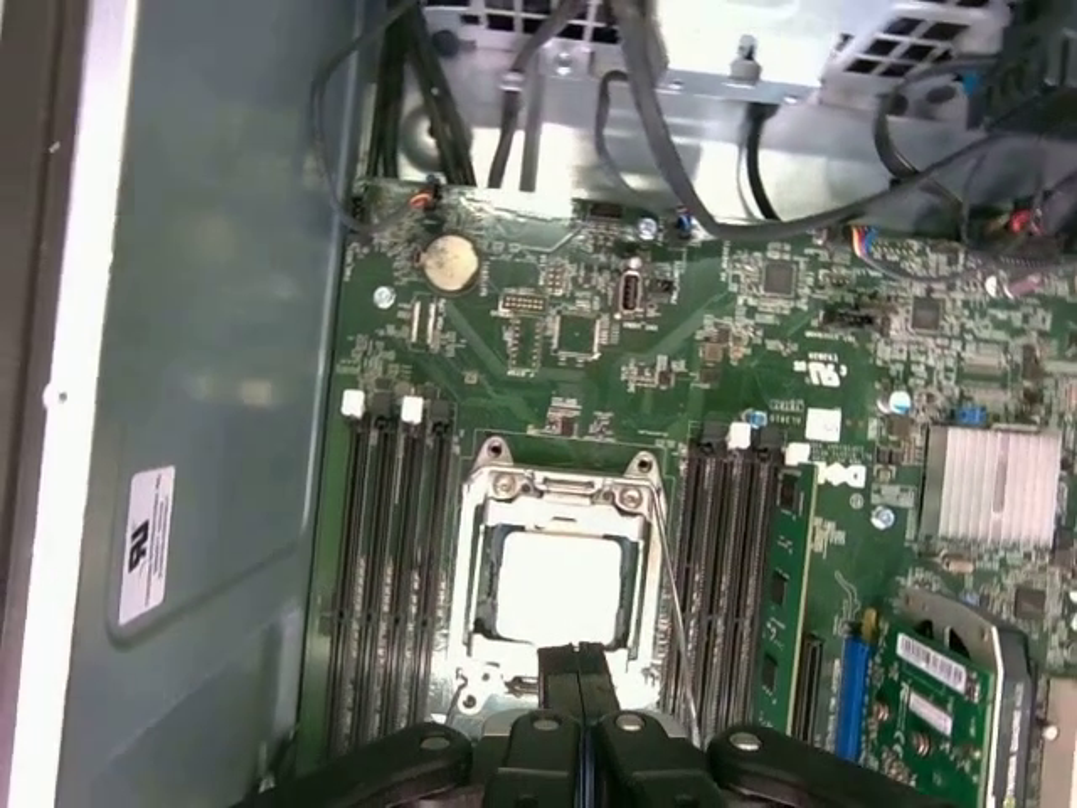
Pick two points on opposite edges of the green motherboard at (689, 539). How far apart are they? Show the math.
Physical size ≈ 18.1 cm
Endpoints: (687, 720), (694, 235)
Apparent size = √((694 − 687)² + (720 − 235)²) = 485 px
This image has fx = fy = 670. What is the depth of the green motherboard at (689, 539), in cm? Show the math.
Distance from the camera = focal length × physical size ÷ apparent size = 670 × 18.1 ÷ 485 = 25.0 cm
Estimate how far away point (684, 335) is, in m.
0.250
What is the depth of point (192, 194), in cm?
13.6
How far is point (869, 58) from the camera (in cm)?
24.6
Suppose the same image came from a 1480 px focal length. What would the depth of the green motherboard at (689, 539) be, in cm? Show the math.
Distance from the camera = focal length × physical size ÷ apparent size = 1480 × 18.1 ÷ 485 = 55.2 cm
